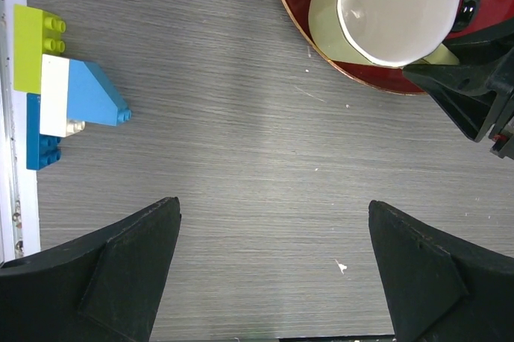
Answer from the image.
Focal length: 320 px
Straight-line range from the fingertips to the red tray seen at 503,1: 35 centimeters.
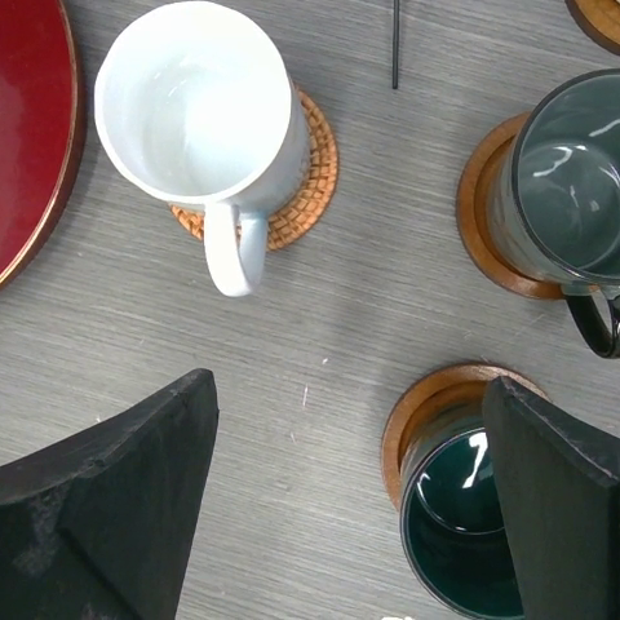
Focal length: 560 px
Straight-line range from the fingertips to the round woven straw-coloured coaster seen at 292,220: 20 centimeters.
